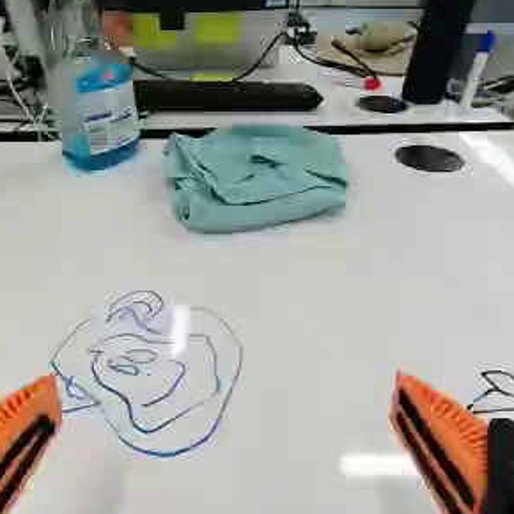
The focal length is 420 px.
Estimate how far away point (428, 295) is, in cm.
36.9
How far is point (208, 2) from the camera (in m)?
0.689
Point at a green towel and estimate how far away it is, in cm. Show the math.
Pixel: (259, 183)
Endpoints: (169, 187), (348, 164)
Span in pixels = sqrt((348 - 169)^2 + (187 - 164)^2) = 180 px
Physical span ≈ 22.2 cm
Distance = focal length * physical span / span in pixels = 420 * 22.2 / 180 = 51.8 cm
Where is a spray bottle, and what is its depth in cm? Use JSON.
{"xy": [94, 103], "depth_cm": 51.8}
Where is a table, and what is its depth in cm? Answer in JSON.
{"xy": [309, 316], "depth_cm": 34.7}
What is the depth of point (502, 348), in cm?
32.0
